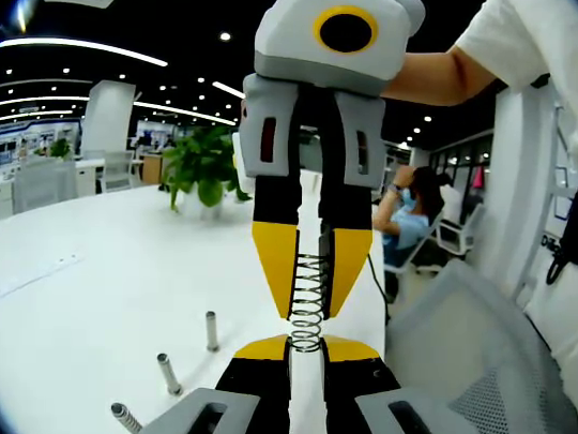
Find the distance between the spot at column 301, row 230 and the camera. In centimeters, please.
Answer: 76.4 cm
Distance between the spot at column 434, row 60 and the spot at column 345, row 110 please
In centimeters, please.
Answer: 21.0 cm
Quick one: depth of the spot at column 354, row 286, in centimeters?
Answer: 45.3 cm
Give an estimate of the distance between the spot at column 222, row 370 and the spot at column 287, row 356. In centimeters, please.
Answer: 19.3 cm
